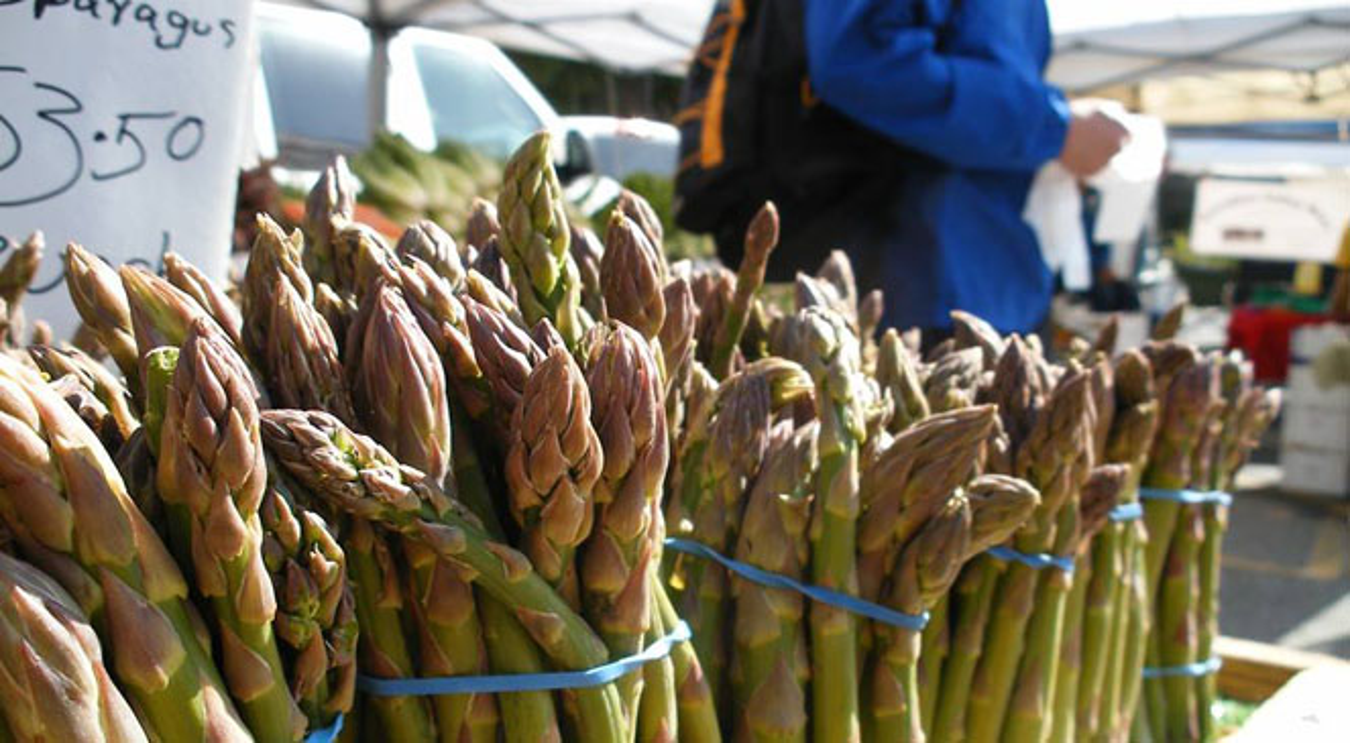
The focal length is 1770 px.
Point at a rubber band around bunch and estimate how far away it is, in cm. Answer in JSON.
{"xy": [524, 678], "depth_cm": 45.8}
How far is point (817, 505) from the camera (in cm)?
55.6
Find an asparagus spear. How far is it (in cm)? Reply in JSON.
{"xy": [626, 495], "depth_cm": 46.5}
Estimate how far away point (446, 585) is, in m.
0.453
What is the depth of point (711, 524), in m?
0.562
